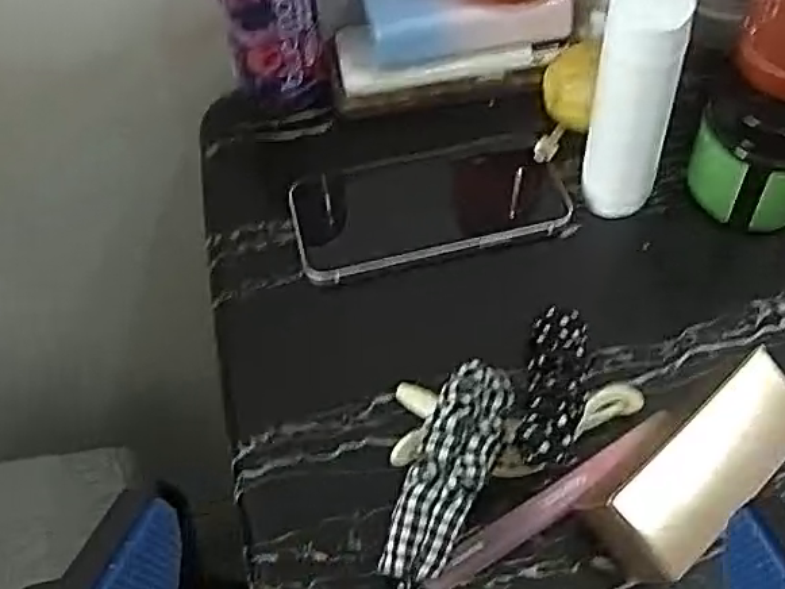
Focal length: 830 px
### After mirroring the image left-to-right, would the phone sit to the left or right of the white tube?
right

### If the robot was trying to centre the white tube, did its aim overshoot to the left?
yes

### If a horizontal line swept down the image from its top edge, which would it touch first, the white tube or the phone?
the white tube

